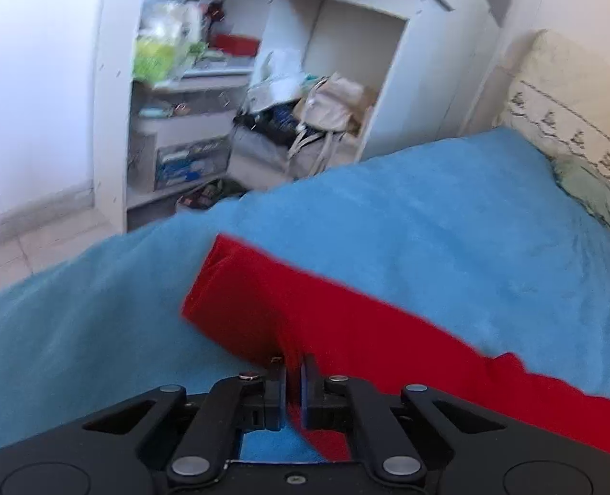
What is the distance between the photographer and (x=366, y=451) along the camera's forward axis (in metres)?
0.064

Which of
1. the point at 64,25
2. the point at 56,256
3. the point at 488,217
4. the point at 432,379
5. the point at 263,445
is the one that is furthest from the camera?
the point at 56,256

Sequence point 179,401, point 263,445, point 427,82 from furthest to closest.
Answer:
point 427,82
point 263,445
point 179,401

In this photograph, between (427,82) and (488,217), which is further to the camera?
(427,82)

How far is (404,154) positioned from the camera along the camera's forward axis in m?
0.423

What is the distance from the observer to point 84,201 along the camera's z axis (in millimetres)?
796

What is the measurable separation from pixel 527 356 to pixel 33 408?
29.6 cm

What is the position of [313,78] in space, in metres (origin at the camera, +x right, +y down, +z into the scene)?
(0.024, -0.449, 0.865)

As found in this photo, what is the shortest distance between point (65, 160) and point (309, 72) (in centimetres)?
68.3

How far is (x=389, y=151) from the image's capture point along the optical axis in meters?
0.859

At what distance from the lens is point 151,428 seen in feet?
0.214

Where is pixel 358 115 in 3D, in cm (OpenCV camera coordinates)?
(11.8, -29.3, 74.5)

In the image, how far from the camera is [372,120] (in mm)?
689

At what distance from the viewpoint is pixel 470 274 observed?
0.268 metres

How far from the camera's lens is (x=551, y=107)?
3.667ft

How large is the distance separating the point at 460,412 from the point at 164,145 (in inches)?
30.38

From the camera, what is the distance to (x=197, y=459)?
0.057 m

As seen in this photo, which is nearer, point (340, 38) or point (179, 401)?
point (179, 401)

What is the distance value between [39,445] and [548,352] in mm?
313

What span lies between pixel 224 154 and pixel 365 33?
465 mm

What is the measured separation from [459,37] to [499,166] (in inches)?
18.99

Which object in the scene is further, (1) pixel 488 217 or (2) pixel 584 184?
(2) pixel 584 184

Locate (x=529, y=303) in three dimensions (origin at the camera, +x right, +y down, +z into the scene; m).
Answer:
(0.203, 0.047, 0.272)
